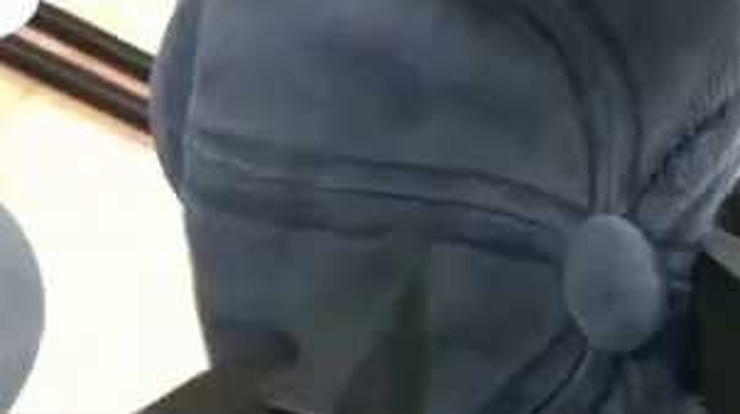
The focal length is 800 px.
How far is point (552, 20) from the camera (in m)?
0.103
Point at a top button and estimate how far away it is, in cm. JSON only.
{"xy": [616, 280], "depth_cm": 9.9}
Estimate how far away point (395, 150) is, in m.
0.105
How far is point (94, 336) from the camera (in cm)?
54.6
